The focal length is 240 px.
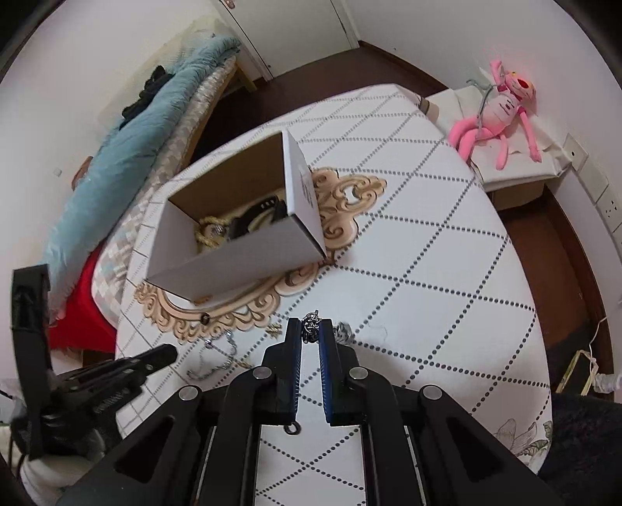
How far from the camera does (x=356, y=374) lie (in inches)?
2.86

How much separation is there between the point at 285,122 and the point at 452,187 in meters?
0.293

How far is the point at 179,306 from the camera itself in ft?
0.899

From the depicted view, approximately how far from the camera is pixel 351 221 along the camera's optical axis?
22.4cm

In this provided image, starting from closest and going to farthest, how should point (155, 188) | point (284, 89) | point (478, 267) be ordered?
point (478, 267) < point (155, 188) < point (284, 89)

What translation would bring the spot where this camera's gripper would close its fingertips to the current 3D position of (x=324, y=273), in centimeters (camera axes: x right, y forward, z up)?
(1.3, 8.4, 2.9)

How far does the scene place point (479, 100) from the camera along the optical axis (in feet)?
1.576

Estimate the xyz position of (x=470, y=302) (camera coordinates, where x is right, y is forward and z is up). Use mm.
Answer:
(124, 152, -29)

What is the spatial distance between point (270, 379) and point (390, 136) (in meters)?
0.288

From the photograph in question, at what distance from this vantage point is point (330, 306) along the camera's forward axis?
0.650ft

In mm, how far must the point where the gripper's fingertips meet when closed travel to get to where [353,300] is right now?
73

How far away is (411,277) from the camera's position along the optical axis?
0.181 meters

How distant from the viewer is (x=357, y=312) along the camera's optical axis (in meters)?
0.188

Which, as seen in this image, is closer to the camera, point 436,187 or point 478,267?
point 478,267

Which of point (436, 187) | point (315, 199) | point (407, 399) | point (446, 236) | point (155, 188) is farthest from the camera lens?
point (155, 188)

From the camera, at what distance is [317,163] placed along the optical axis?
10.92 inches

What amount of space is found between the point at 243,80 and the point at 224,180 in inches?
81.21

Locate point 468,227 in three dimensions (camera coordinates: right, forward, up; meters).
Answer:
(0.139, 0.174, 0.033)

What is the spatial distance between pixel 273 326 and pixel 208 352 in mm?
85

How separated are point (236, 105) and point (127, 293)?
1.978 metres

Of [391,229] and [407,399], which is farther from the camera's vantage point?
[391,229]

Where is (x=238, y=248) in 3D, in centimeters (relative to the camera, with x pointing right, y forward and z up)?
(-5.5, 18.3, 1.3)

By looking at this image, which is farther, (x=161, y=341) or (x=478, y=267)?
(x=161, y=341)

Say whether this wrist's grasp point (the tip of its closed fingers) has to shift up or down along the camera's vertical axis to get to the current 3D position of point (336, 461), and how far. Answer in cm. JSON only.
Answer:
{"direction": "down", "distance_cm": 11.7}

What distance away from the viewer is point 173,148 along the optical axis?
2.012 feet

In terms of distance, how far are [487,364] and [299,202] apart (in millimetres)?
189

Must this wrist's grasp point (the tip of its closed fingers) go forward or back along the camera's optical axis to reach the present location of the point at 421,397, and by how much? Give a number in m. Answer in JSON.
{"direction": "back", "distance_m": 0.071}
